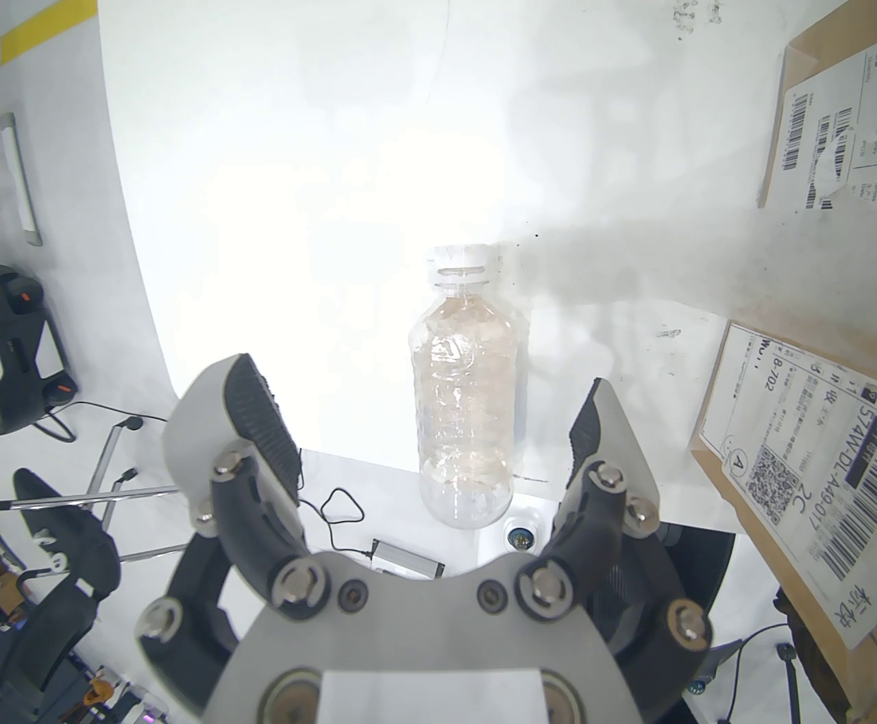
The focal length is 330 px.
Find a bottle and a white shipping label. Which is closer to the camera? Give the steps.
Bottle: pixel (464, 343), depth ≈ 19.1 cm
White shipping label: pixel (762, 438), depth ≈ 16.0 cm
Depths: 16.0 < 19.1
Answer: white shipping label
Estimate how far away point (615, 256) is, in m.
0.190
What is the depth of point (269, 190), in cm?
23.0
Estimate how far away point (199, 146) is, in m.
0.231
